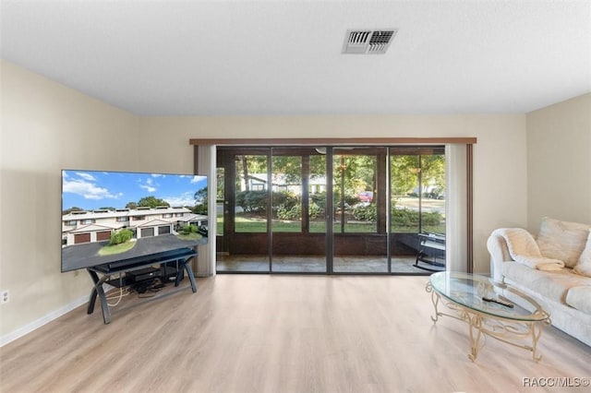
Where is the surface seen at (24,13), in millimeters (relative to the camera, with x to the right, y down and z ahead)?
(-1780, -1204, 1619)

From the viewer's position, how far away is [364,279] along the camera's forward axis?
12.2 ft

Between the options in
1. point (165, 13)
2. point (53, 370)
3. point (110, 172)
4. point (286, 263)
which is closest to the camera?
point (165, 13)

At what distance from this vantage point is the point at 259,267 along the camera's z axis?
4.12 metres

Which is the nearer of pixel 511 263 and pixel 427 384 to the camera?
pixel 427 384

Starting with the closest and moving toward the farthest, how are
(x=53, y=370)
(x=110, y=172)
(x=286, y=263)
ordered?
1. (x=53, y=370)
2. (x=110, y=172)
3. (x=286, y=263)

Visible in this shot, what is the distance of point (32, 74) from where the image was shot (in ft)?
7.91

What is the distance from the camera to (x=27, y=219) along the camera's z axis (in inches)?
93.1

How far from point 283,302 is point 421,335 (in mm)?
1493

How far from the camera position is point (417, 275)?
388cm

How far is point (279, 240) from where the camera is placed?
4340 mm

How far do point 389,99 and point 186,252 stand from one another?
3.28m

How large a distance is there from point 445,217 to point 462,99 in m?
1.74

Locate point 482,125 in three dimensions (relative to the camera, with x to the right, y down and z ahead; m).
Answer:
(2.82, -1.08, 3.72)

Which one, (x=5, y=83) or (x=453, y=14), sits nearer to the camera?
(x=453, y=14)

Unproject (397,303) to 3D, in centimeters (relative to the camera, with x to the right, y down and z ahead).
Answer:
(123, 129, 297)

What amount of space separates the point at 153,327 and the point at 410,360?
7.83 ft

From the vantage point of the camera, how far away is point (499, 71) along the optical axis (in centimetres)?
237

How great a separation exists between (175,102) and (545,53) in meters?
3.87

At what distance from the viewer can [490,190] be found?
373cm

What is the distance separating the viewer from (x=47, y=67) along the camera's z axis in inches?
91.9

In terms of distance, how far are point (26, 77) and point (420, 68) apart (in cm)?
375

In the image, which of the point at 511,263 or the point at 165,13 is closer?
the point at 165,13
